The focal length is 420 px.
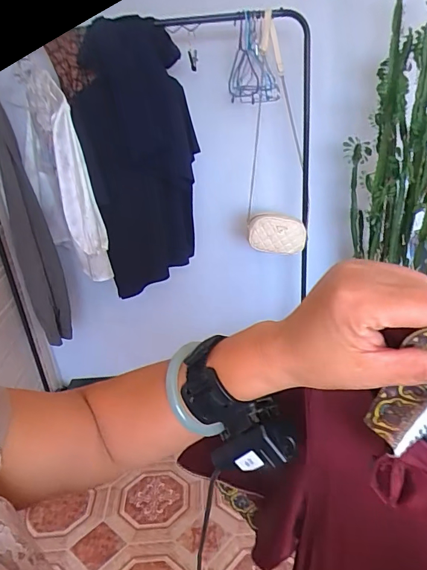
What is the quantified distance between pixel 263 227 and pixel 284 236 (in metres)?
0.078

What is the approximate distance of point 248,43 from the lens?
1.215 meters

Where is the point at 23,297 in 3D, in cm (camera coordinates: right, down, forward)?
(-68.1, 4.4, 150.8)

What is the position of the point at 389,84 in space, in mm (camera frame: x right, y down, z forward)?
(459, -521, 1095)

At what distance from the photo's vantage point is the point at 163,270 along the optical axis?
1613 millimetres

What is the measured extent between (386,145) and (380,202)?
15.7cm

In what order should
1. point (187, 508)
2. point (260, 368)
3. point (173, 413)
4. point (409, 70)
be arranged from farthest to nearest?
point (187, 508) > point (409, 70) > point (173, 413) > point (260, 368)

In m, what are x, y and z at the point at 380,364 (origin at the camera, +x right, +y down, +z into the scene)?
(0.087, 0.042, 0.221)

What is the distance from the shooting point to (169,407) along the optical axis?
1.031ft

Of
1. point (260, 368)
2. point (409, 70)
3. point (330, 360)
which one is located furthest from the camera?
point (409, 70)

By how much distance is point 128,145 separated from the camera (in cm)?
135.2

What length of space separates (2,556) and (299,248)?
4.100 feet

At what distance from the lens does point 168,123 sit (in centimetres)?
126.8

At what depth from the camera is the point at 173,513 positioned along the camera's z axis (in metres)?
1.446

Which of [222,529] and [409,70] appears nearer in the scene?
[409,70]

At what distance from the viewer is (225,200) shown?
1.566 m

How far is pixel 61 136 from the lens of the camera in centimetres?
112.7

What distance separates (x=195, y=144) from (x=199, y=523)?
1245 millimetres

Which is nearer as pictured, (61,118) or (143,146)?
(61,118)

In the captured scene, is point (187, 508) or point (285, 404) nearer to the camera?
point (285, 404)

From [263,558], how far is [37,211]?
4.230 feet

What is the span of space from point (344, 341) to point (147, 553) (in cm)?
141.6

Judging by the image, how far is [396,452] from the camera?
20.8 centimetres
